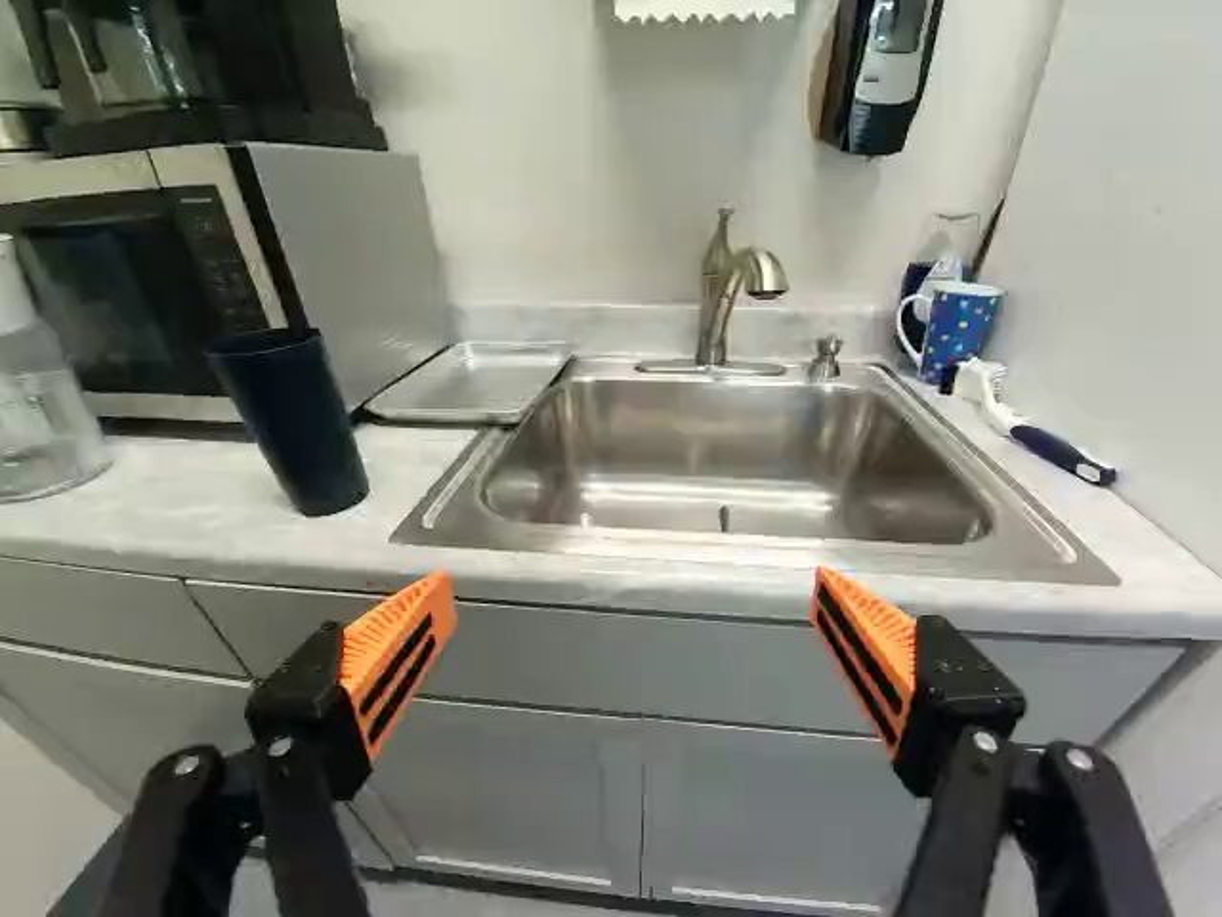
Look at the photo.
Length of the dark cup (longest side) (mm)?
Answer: 179 millimetres
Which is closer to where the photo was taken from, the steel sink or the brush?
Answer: The brush
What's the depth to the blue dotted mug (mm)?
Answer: 675 millimetres
